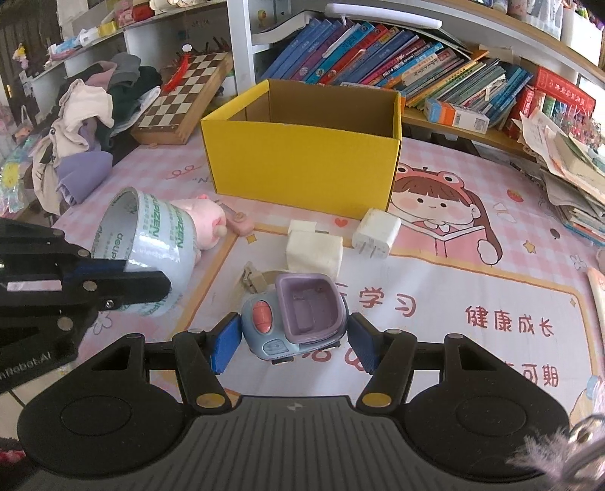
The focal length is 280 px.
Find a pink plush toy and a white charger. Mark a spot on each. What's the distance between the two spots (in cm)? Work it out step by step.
Pink plush toy: at (207, 213), depth ≈ 28.7 cm
White charger: at (374, 236), depth ≈ 29.2 cm
Gap in the image plane ≈ 17.9 cm
Depth gap = 29.2 - 28.7 = 0.5 cm
Distance = √(gap in the image plane² + depth gap²) = √(17.9² + 0.5²) = 17.9 cm
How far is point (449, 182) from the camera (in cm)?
40.8
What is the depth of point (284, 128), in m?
0.284
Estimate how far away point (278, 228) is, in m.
0.342
